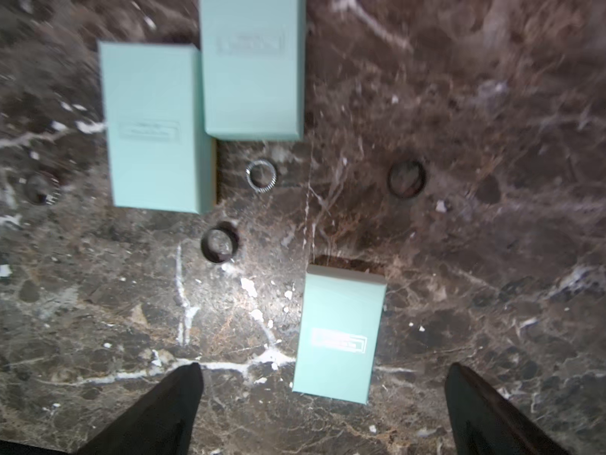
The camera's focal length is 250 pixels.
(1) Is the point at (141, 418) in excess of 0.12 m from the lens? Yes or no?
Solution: No
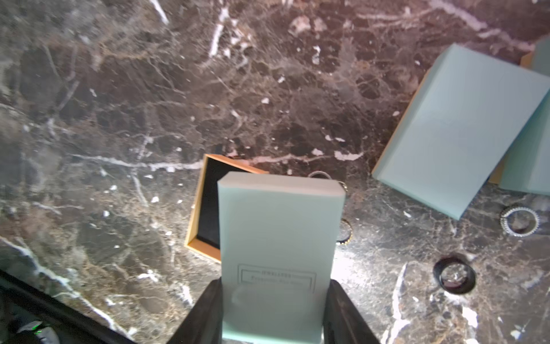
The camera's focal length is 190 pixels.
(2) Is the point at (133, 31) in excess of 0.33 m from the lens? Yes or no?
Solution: No
